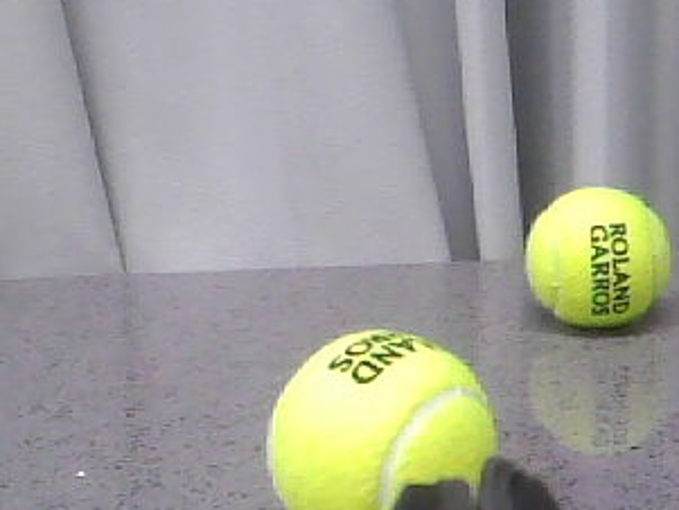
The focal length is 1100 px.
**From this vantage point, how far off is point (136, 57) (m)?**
0.662 m, roughly.

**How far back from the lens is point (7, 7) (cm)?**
Point (7, 7) sits about 65.0 cm away.

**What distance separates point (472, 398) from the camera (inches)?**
12.7 in from the camera.

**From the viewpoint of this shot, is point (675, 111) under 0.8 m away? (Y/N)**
Y

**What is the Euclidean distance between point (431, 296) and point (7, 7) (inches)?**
~11.2 in

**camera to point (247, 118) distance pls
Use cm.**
Looks like 66.3 cm.

